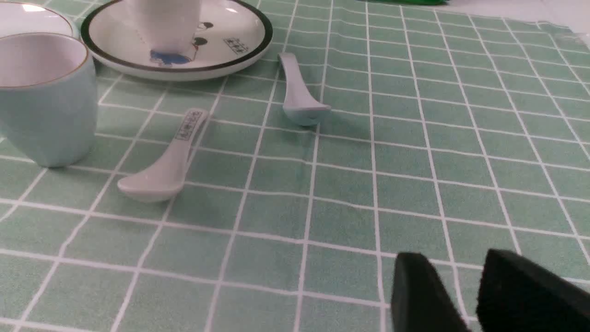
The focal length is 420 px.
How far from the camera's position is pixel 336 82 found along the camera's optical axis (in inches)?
16.87

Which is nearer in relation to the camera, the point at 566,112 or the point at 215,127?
the point at 215,127

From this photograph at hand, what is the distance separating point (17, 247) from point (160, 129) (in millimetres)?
135

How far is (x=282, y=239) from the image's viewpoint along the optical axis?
27.8cm

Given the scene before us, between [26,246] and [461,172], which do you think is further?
[461,172]

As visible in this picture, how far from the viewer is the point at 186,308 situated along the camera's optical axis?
236 mm

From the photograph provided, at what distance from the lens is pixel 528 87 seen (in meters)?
0.458

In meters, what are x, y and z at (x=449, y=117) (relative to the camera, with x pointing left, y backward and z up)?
(-0.140, -0.401, 0.054)

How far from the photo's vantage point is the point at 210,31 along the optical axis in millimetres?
469

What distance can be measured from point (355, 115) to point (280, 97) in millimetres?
73

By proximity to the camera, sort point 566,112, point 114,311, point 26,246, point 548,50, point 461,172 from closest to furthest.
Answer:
point 114,311, point 26,246, point 461,172, point 566,112, point 548,50

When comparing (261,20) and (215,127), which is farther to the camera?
(261,20)

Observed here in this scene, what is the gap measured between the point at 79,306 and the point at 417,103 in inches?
13.07

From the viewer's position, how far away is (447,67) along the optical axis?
47.5cm

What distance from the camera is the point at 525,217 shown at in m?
0.315

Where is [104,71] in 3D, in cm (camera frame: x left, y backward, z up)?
(19.0, -40.2, 9.8)

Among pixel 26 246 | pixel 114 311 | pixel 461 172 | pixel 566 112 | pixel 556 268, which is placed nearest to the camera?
pixel 114 311

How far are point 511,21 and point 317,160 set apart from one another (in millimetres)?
424

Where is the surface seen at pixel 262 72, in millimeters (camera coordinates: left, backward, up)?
(42, -429, 104)

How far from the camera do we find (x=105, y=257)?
0.834 ft

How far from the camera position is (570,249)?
297mm

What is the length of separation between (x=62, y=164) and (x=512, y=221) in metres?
0.331

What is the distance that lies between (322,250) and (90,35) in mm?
312
